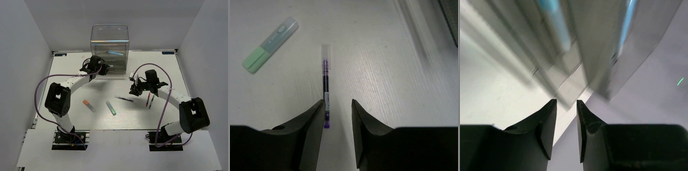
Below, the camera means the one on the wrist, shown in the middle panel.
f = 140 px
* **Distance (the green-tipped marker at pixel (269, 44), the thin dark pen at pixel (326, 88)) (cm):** 12.2
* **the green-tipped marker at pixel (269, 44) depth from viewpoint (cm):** 23.3
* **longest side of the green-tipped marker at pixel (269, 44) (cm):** 11.7
